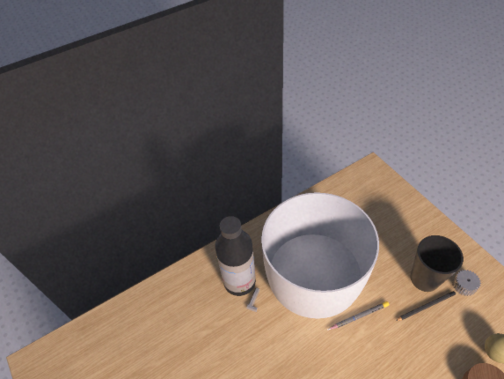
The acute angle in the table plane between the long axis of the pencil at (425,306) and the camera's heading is 71°.
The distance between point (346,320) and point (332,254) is 4.9 inches.
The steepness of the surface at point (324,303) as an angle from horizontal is 88°.
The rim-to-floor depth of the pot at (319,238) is 4.4 inches.
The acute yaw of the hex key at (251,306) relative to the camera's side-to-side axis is 67°.
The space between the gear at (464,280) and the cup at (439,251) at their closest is 0.7 inches.
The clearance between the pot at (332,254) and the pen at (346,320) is 0.5 inches.
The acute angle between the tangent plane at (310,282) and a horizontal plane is 0°.
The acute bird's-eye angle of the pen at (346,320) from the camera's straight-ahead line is 72°.
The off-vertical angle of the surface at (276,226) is 2°.
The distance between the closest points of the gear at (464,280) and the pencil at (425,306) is 0.2 inches.
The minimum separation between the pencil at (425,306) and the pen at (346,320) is 0.9 inches.
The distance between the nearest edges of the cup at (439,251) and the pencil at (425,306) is 0.6 inches.
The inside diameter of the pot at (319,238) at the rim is 6.8 inches.
